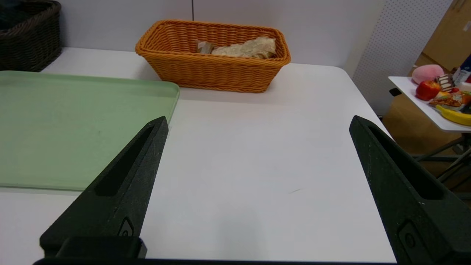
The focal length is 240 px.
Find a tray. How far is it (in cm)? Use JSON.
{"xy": [66, 121], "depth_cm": 40.0}
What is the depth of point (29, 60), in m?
0.48
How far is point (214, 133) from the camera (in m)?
0.41
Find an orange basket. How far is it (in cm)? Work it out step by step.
Location: (213, 70)
Opposite edges: (135, 48), (288, 63)
Apparent span = √((288 - 135)² + (63 - 48)²) = 154 px
True span ≈ 27.7 cm
Depth = focal length × true span / apparent span = 240 × 27.7 / 154 = 43.2 cm
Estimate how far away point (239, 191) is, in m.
0.33
